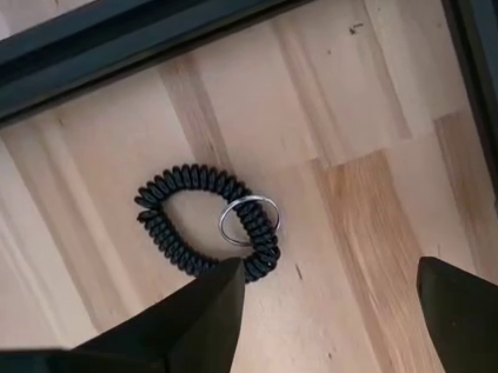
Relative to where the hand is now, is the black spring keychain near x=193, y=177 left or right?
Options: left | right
left
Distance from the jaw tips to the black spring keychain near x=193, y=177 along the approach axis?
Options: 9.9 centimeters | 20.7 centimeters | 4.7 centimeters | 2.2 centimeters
4.7 centimeters
